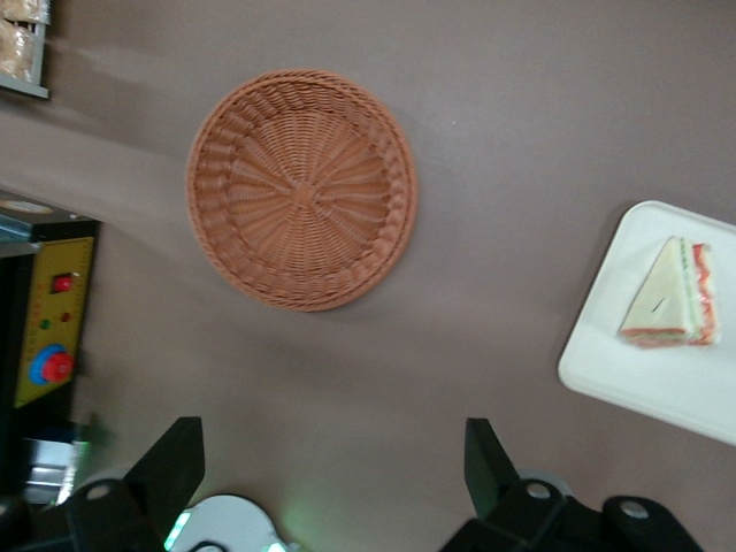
Measured from the camera, the closer of the surface at (133,482) and the surface at (639,259) is the surface at (133,482).
For the surface at (378,216) versus the surface at (96,392), closer to the camera is the surface at (378,216).
The range from the camera to the surface at (304,246) is 59.9cm.
The actual distance between the surface at (572,48) and the surface at (96,392) is close to 82.7cm.
Seen from the camera, the surface at (572,48) lies at a depth of 53.7cm.
